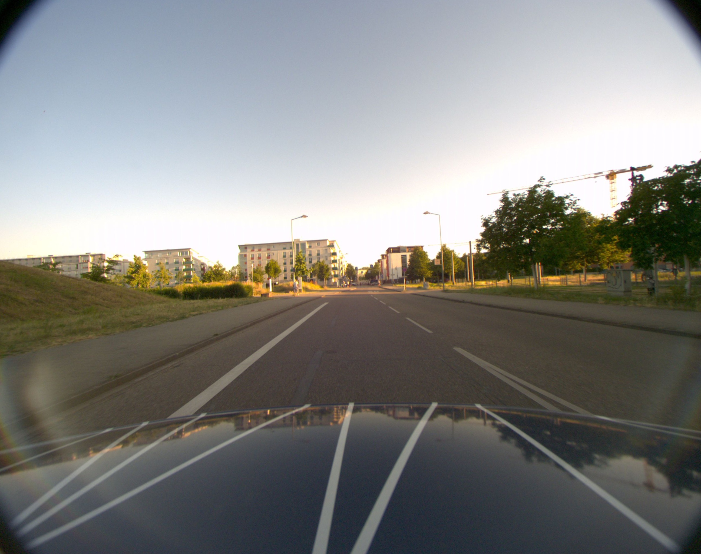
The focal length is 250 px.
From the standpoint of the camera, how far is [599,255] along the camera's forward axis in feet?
110

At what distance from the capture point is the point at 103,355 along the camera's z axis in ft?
18.5

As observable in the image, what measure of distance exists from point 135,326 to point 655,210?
21291 millimetres

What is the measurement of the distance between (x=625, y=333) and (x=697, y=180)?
818 cm

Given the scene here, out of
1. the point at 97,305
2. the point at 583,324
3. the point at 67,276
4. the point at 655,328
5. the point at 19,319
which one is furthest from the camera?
the point at 67,276

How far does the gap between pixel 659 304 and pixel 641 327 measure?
19.0 ft

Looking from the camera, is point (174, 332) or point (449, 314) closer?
point (174, 332)

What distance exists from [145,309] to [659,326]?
901 inches

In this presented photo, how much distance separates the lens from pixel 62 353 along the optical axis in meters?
5.90

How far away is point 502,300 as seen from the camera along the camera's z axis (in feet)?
50.1

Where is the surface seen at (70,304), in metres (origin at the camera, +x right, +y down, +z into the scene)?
(-15.52, 1.38, 13.57)

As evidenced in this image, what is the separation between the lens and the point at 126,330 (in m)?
8.50

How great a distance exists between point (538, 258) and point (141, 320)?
2157 centimetres

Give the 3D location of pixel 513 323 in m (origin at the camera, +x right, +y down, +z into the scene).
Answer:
(5.81, 1.59, 8.87)

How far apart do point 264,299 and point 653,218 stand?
23.7 metres

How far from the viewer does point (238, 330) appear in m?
8.21

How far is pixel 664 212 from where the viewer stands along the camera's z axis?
9780mm

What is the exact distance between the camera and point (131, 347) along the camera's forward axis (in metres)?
6.21

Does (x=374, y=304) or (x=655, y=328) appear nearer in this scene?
(x=655, y=328)

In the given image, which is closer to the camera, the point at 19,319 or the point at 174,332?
the point at 174,332

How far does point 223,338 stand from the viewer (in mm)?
7056

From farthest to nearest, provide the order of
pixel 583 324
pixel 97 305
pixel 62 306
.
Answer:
pixel 97 305 → pixel 62 306 → pixel 583 324

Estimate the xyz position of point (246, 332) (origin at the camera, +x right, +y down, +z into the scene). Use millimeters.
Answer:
(-3591, 1797, 8421)
